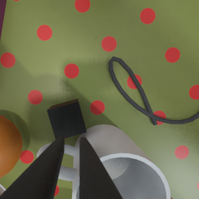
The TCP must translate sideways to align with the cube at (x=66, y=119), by 0.6 cm left.
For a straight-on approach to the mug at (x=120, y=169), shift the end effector 5.6 cm right and 5.2 cm down.
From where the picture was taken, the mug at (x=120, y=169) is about 20.3 cm away.
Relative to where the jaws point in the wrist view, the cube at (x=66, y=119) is 1.6 cm up.
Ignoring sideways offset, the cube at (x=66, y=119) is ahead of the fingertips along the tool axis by 3.0 cm.
